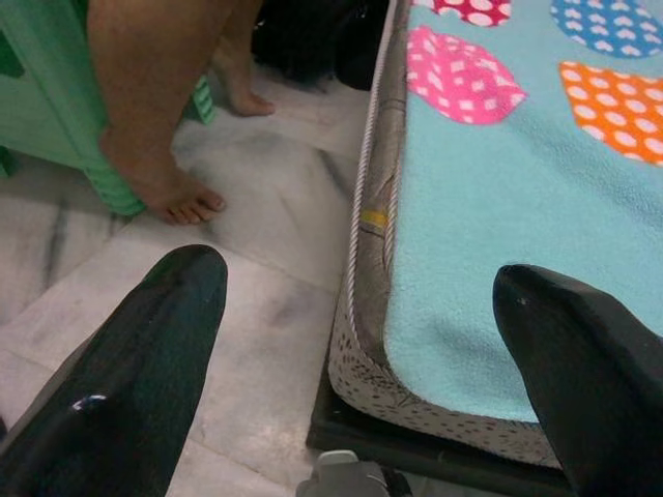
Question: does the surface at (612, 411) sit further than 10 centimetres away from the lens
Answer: No

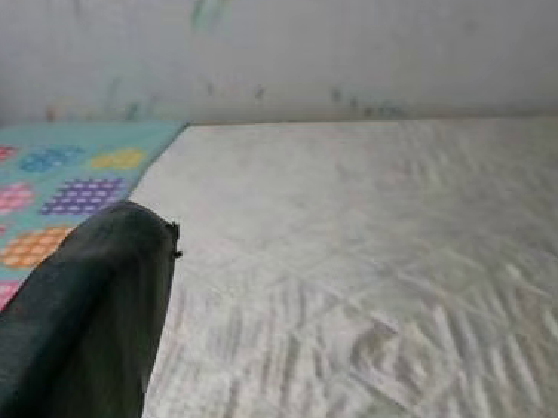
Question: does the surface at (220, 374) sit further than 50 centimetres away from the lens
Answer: Yes

